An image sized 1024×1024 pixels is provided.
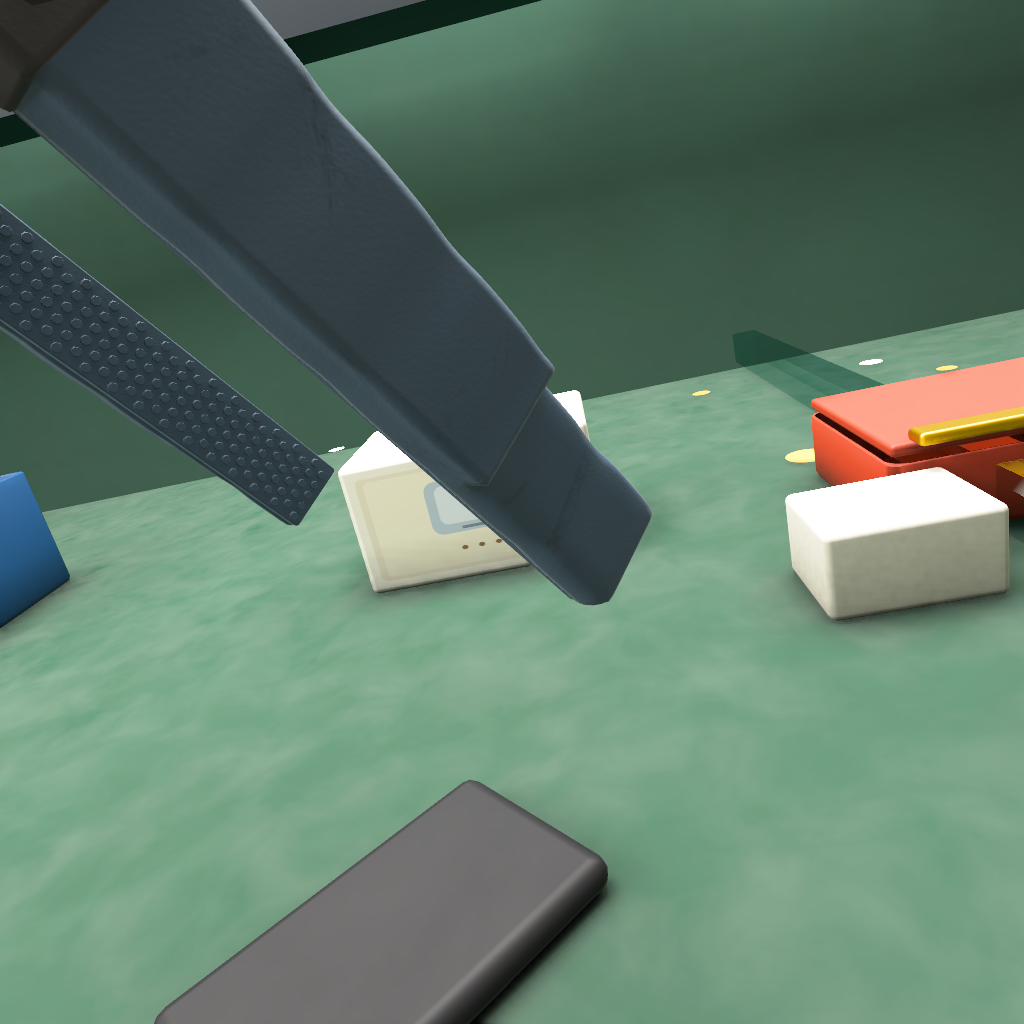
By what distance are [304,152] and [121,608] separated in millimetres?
663

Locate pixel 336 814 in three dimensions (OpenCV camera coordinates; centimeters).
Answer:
(-7.9, 13.6, 33.5)

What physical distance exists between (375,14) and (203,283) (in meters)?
0.616

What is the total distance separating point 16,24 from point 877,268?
5.006 feet

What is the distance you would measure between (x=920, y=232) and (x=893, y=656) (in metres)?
1.262

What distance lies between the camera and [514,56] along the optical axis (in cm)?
127.6

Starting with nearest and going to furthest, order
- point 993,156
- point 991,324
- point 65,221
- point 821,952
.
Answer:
point 821,952 → point 991,324 → point 993,156 → point 65,221

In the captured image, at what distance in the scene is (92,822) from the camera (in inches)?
14.57

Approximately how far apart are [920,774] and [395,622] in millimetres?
327

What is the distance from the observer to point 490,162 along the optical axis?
1333 millimetres

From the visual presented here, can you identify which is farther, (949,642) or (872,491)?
(872,491)

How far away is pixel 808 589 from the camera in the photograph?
42.7 cm

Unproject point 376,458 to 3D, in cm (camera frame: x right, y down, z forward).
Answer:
(-9.7, -3.8, 53.8)

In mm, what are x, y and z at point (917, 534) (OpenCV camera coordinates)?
(202, 11, 373)

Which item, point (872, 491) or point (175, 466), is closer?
point (872, 491)

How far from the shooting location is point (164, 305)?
144.5 cm

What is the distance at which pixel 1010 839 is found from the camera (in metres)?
0.248

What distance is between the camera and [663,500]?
618 mm

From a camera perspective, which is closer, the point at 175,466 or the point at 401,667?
the point at 401,667

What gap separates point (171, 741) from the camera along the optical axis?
427 mm

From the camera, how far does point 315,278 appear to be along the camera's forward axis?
0.096 meters

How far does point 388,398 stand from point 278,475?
154 millimetres

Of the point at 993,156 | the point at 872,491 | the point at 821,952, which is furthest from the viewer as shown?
the point at 993,156
